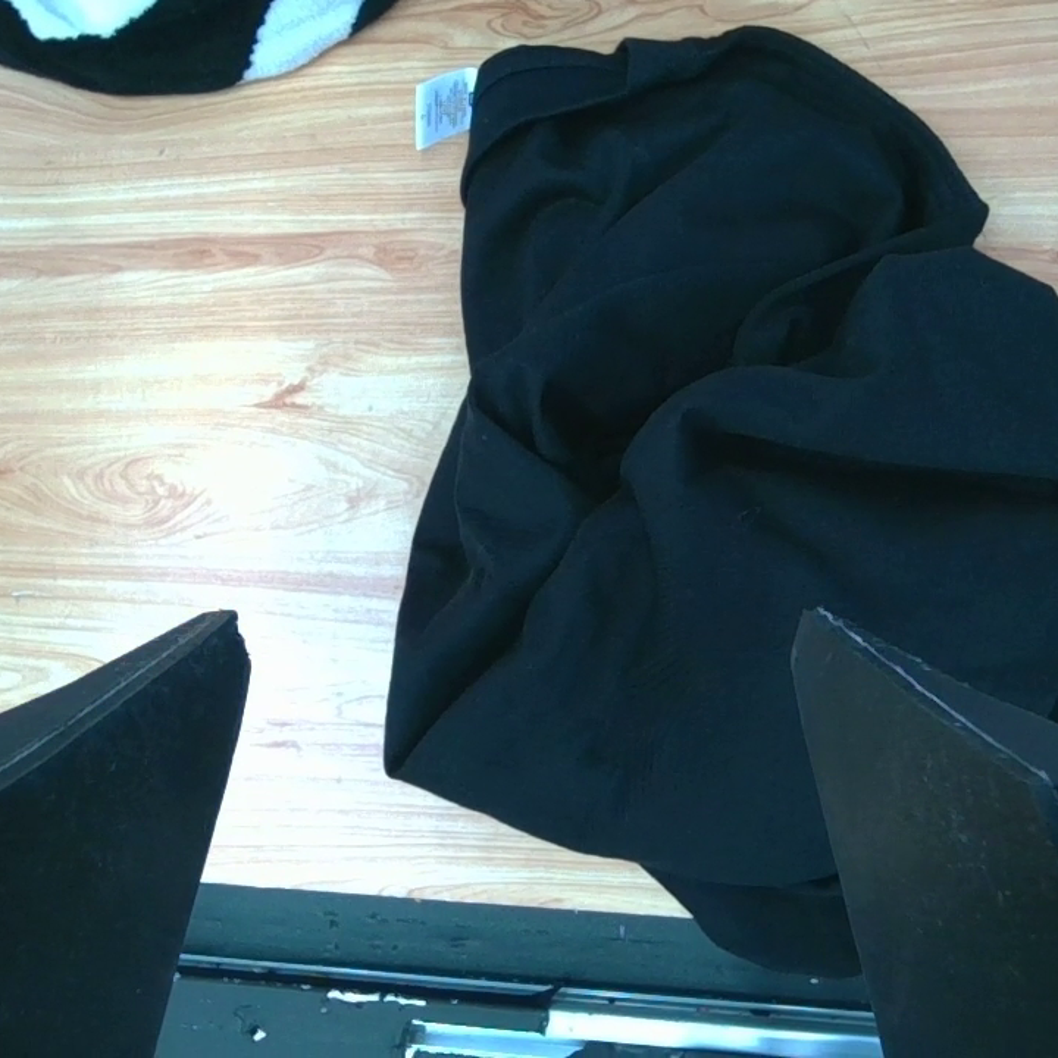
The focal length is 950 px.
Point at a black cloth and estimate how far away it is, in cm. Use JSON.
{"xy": [797, 420], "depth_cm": 25.8}
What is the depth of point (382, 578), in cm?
38.8
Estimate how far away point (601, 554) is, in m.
0.276
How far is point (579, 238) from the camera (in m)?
0.345
